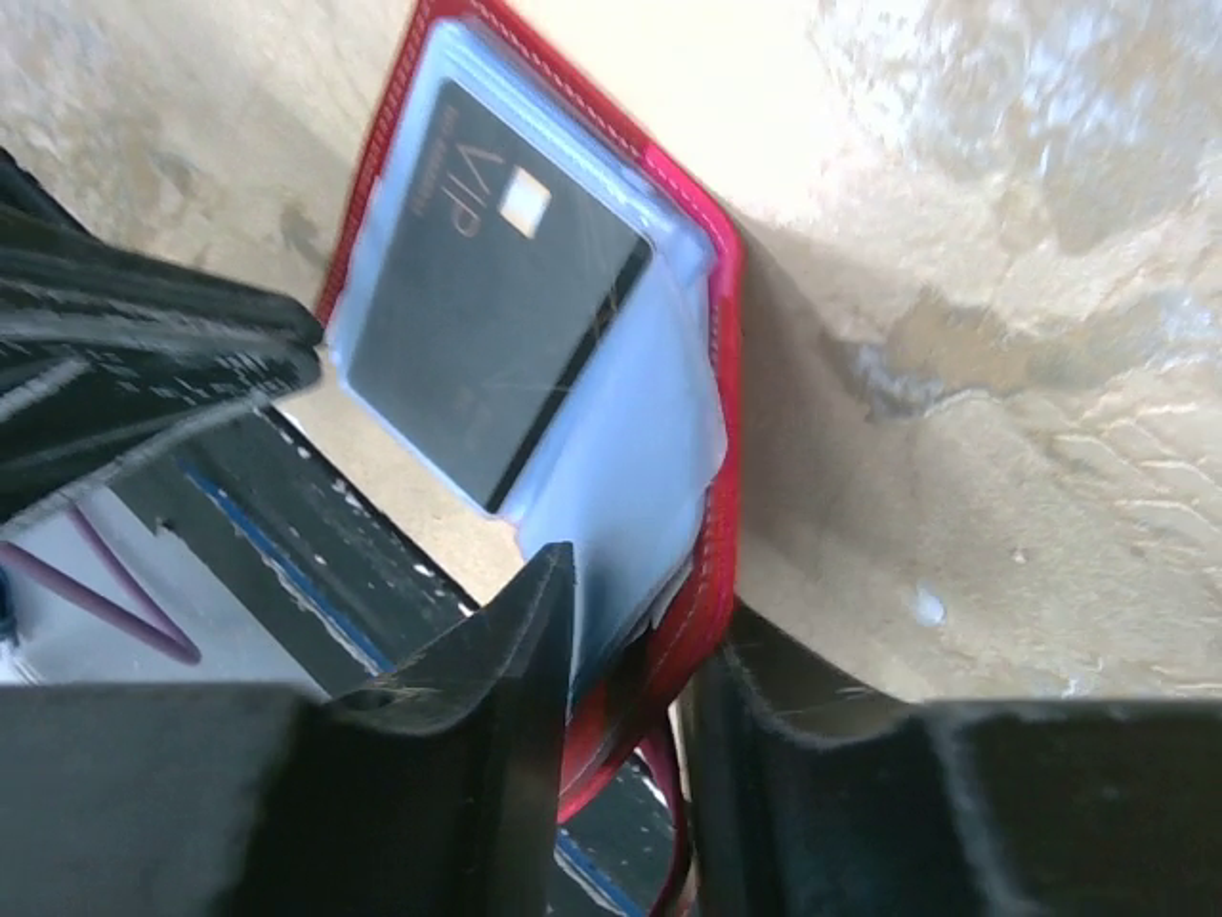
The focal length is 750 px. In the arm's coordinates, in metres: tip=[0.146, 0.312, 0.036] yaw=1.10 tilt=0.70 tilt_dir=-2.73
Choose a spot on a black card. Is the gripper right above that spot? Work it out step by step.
Black card: at (506, 276)
Spot straight below the gripper: (619, 560)
Gap right in the picture ≈ -0.035 m
Gap up in the picture ≈ 0.049 m
Picture right, in the arm's axes = (cos(yaw), sin(yaw)) = (cos(1.10), sin(1.10)) = (0.454, 0.891)
Picture up, in the arm's axes = (-sin(yaw), cos(yaw)) = (-0.891, 0.454)
Move = gap right × picture right + gap up × picture up = -0.035 × (0.454, 0.891) + 0.049 × (-0.891, 0.454) = (-0.060, -0.009) m
Goal = tip + move = (0.146, 0.312) + (-0.060, -0.009) = (0.086, 0.303) m
Length of the move = √((-0.060)² + (-0.009)²) = 0.061 m
Lined up (within 0.02 m)? 0.061 ≥ 0.02, so no
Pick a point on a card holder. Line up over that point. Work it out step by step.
Card holder: at (617, 715)
Spot straight below the gripper: (619, 560)
Gap right in the picture ≈ 0.018 m
Gap up in the picture ≈ -0.009 m
Picture right, in the arm's axes = (cos(yaw), sin(yaw)) = (cos(1.10), sin(1.10)) = (0.454, 0.891)
Picture up, in the arm's axes = (-sin(yaw), cos(yaw)) = (-0.891, 0.454)
Move = gap right × picture right + gap up × picture up = 0.018 × (0.454, 0.891) + (-0.009) × (-0.891, 0.454) = (0.016, 0.012) m
Goal = tip + move = (0.146, 0.312) + (0.016, 0.012) = (0.162, 0.324) m
Length of the move = √(0.016² + 0.012²) = 0.02000 m
Lined up to begin with (within 0.02 m)? 0.02000 ≥ 0.02, so no
